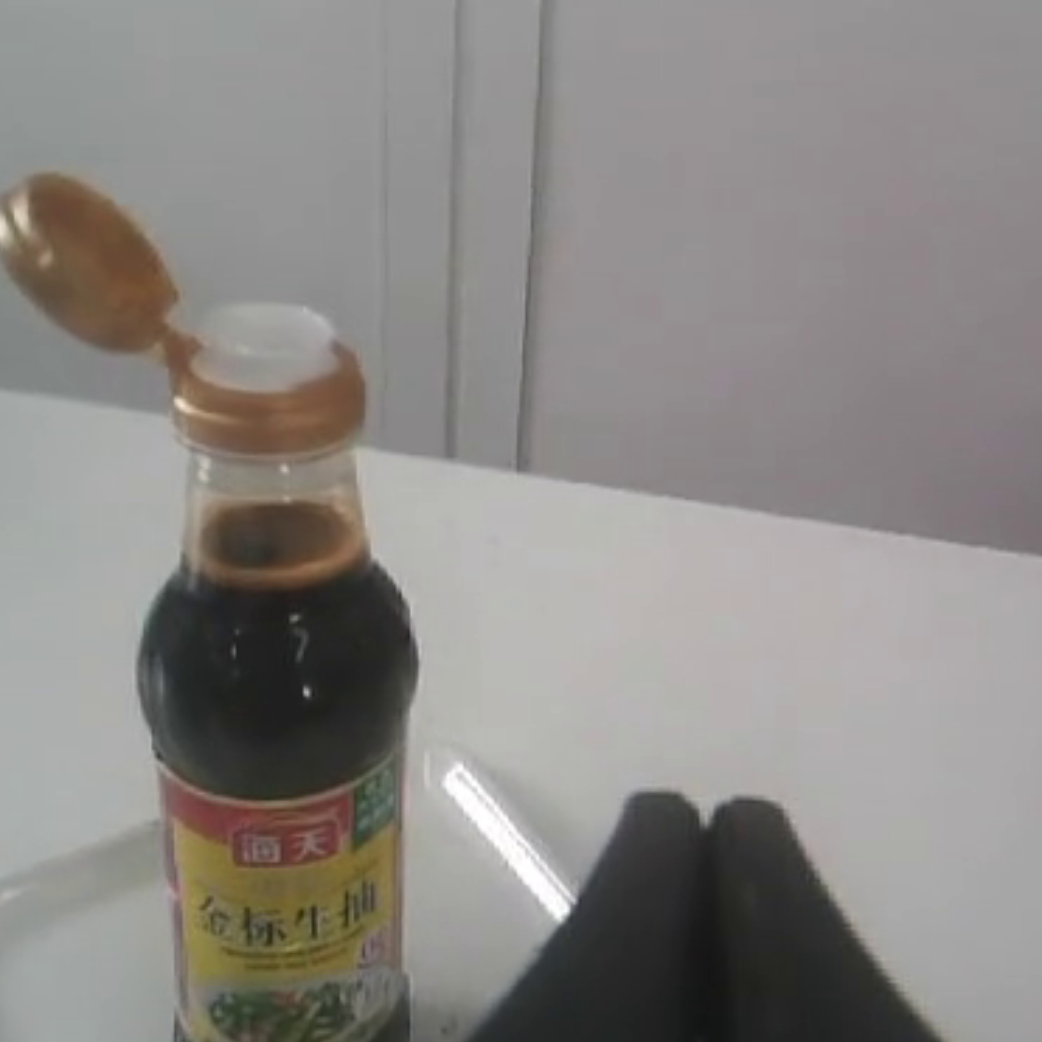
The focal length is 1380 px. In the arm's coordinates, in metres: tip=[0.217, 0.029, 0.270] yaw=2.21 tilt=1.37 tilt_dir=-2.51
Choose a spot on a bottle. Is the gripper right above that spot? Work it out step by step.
Bottle: at (276, 759)
Going straight down, the gripper lands: below the picture
Offset right in the picture ≈ -0.091 m
Offset up in the picture ≈ 0.165 m
Picture right, in the arm's axes = (cos(yaw), sin(yaw)) = (cos(2.21), sin(2.21)) = (-0.597, 0.803)
Picture up, in the arm's axes = (-sin(yaw), cos(yaw)) = (-0.803, -0.597)
Move = offset right × picture right + offset up × picture up = -0.091 × (-0.597, 0.803) + 0.165 × (-0.803, -0.597) = (-0.078, -0.172) m
New position = tip + move = (0.217, 0.029) + (-0.078, -0.172) = (0.139, -0.143) m
Distance to move = √((-0.078)² + (-0.172)²) = 0.189 m
Lined up (within 0.02 m)? 0.189 ≥ 0.02, so no
